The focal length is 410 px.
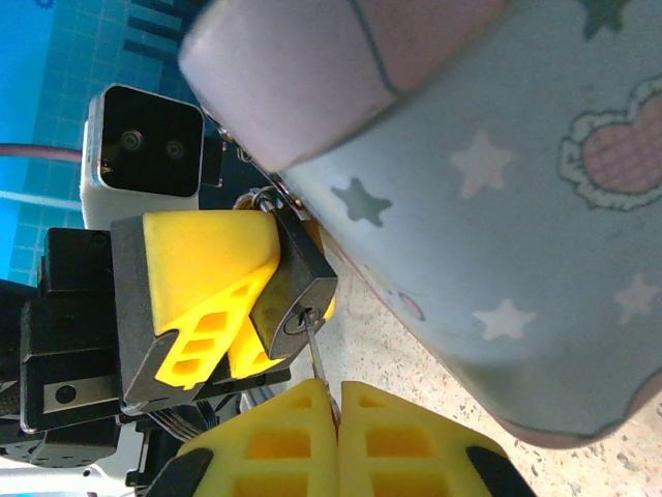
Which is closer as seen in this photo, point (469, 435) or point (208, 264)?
point (469, 435)

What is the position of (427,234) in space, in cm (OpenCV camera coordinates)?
(1.3, -0.2, 5.6)

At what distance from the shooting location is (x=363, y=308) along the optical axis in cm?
32.2

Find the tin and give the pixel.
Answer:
(497,207)

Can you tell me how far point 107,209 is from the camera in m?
0.170

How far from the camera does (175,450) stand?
39.9 centimetres

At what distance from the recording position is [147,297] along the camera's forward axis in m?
0.105

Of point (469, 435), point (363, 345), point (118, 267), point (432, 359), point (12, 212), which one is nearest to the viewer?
point (469, 435)

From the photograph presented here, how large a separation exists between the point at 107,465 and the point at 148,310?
0.355m

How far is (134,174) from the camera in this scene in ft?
0.548

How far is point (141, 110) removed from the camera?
0.541 feet

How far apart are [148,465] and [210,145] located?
34.1 centimetres

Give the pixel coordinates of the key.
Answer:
[317,357]

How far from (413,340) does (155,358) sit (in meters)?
0.171

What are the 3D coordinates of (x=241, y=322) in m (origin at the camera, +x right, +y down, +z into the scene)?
(-0.026, 0.020, 0.117)

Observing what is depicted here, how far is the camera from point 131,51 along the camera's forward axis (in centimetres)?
70.4

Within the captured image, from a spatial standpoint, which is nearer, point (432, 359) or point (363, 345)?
point (432, 359)

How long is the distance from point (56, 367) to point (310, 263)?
0.103 metres

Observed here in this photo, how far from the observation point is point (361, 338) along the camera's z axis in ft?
1.034
